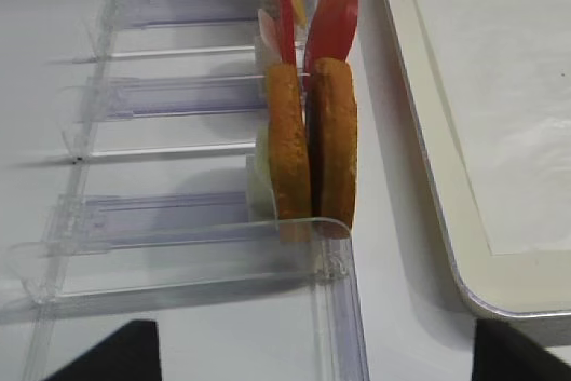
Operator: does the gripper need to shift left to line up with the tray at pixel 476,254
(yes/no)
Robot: No
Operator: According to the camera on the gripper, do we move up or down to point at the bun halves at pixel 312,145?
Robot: up
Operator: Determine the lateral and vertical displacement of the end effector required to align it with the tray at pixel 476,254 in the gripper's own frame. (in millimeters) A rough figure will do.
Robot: right: 99, down: 58
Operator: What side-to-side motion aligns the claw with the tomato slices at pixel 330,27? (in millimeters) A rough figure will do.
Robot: right: 12
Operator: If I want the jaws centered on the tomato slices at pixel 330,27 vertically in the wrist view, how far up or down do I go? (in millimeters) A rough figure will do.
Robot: up: 69
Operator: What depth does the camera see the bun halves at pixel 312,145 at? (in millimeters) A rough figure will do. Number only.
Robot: 269
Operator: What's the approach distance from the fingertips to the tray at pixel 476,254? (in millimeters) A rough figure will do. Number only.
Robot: 191
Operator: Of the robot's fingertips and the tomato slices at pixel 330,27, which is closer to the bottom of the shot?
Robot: The robot's fingertips
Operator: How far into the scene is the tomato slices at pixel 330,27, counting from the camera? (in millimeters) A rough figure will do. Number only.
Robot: 348
